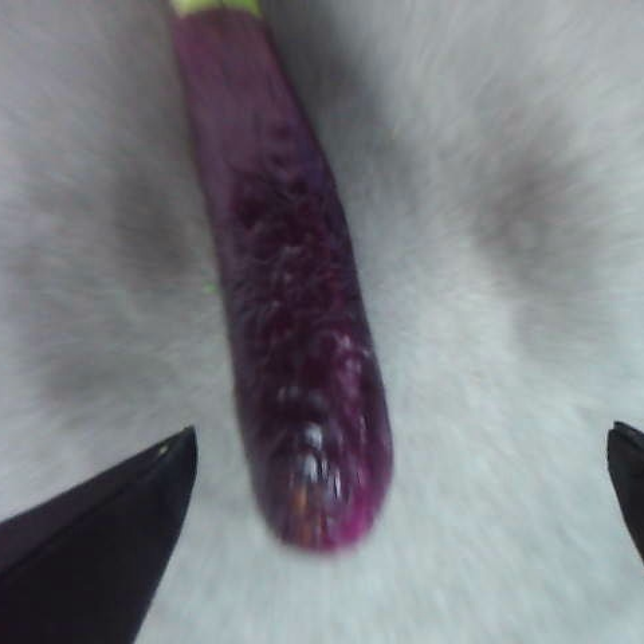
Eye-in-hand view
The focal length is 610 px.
Along where the gripper points, the separation between its tips and the eggplant at (x=311, y=415) is 2.5cm.
From the hand's current position, the eggplant at (x=311, y=415) is to the left.
